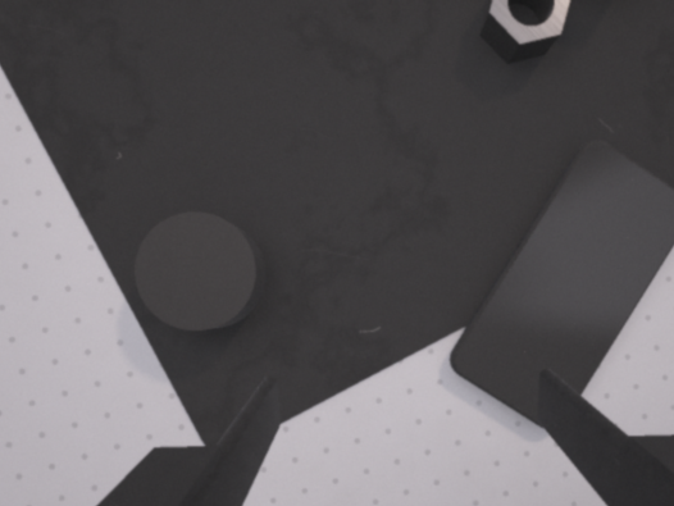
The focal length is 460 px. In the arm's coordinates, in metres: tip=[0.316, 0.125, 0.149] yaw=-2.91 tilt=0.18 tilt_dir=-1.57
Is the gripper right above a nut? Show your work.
Nut: at (519, 37)
Spot straight below the gripper: (390, 364)
Error right in the image ~ 0.069 m
Error up in the image ~ 0.168 m
Image right, in the arm's axes = (cos(yaw), sin(yaw)) = (cos(-2.91), sin(-2.91)) = (-0.973, -0.230)
Image up, in the arm's axes = (-sin(yaw), cos(yaw)) = (0.230, -0.973)
Move = error right * image right + error up * image up = 0.069 * (-0.973, -0.230) + 0.168 * (0.230, -0.973) = (-0.028, -0.179) m
Target = tip + move = (0.316, 0.125) + (-0.028, -0.179) = (0.288, -0.054) m
Length of the move = sqrt((-0.028)**2 + (-0.179)**2) = 0.181 m
Lined up (within 0.02 m)? 0.181 >= 0.02, so no
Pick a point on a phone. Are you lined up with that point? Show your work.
Phone: at (572, 278)
Spot straight below the gripper: (390, 364)
Error right in the image ~ 0.100 m
Error up in the image ~ 0.044 m
Image right, in the arm's axes = (cos(yaw), sin(yaw)) = (cos(-2.91), sin(-2.91)) = (-0.973, -0.230)
Image up, in the arm's axes = (-sin(yaw), cos(yaw)) = (0.230, -0.973)
Move = error right * image right + error up * image up = 0.100 * (-0.973, -0.230) + 0.044 * (0.230, -0.973) = (-0.087, -0.066) m
Target = tip + move = (0.316, 0.125) + (-0.087, -0.066) = (0.229, 0.059) m
Length of the move = sqrt((-0.087)**2 + (-0.066)**2) = 0.109 m
Lined up (within 0.02 m)? 0.109 >= 0.02, so no
